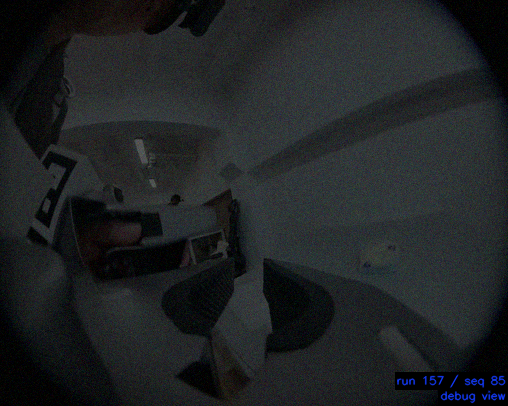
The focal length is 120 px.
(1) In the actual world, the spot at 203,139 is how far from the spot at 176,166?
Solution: ~6.5 feet
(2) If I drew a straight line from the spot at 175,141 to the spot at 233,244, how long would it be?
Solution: It comes to 10.1 feet.
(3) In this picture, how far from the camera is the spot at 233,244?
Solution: Depth: 4.6 feet.
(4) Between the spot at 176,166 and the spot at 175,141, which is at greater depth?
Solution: The more distant is the spot at 176,166.
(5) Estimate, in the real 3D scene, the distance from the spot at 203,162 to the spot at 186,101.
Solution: They're about 6.0 feet apart.
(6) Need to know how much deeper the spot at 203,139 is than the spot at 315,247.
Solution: About 5.7 feet.
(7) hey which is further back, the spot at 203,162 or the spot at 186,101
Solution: The spot at 203,162, I'd say.
